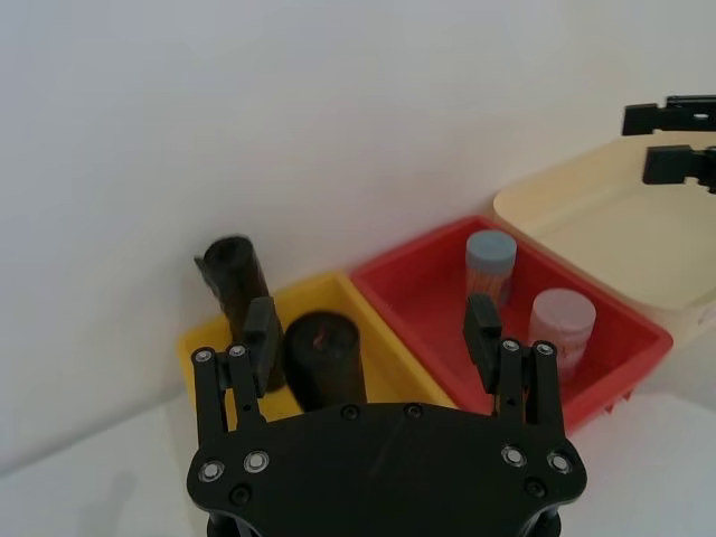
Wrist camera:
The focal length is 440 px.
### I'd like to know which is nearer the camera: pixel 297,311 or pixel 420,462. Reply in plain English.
Between pixel 297,311 and pixel 420,462, the one that comes first in depth is pixel 420,462.

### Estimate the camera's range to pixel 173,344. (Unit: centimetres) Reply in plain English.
Measured from the camera, pixel 173,344 is 42.1 cm away.

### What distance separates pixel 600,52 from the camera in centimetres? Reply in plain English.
Along the camera's viewing axis, pixel 600,52 is 49.8 cm out.

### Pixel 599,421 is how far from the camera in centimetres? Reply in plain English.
Pixel 599,421 is at a depth of 39.7 cm.

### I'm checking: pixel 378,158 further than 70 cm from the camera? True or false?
False.

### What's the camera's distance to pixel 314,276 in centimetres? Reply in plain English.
In camera coordinates, pixel 314,276 has a depth of 46.2 cm.

